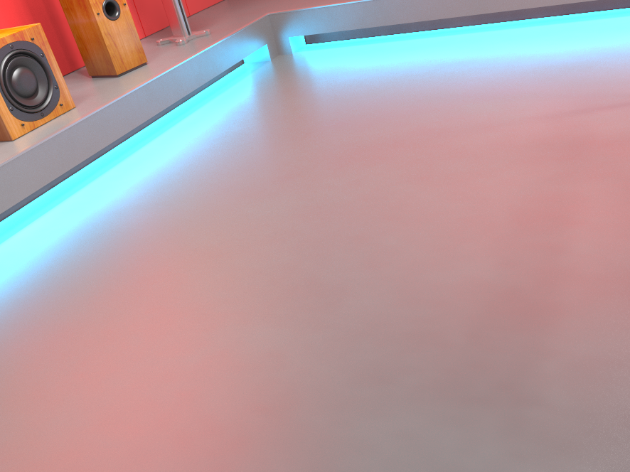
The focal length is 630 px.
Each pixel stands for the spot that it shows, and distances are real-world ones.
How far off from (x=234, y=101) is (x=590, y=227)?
83.3 inches

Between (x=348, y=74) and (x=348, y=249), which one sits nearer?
(x=348, y=249)

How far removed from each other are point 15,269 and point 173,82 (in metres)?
1.33

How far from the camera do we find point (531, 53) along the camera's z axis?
9.40ft

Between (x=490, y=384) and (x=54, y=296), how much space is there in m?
1.29

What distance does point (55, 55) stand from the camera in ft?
11.2

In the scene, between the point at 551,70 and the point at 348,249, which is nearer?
the point at 348,249

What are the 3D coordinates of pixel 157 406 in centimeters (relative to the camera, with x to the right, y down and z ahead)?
(-33, 36, 134)

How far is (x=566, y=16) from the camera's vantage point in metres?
3.27

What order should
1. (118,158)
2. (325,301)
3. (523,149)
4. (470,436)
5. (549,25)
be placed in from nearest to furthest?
(470,436) → (325,301) → (523,149) → (118,158) → (549,25)

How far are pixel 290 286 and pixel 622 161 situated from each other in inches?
40.8

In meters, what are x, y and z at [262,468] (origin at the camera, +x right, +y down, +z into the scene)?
(-0.09, 0.42, 1.13)

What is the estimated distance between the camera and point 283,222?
1.95 meters

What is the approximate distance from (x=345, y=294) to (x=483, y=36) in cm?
225

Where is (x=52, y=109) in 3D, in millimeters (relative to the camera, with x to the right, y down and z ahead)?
(-1093, -529, 2662)

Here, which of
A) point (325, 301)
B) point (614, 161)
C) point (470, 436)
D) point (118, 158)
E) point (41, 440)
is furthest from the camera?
point (118, 158)

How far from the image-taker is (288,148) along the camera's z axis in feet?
8.19

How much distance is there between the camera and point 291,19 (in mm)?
3750

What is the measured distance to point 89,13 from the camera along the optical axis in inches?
118

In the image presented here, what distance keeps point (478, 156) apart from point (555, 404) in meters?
1.10

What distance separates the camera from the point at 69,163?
8.29 feet

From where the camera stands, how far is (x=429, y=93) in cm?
270

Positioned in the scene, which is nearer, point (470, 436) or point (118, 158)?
point (470, 436)
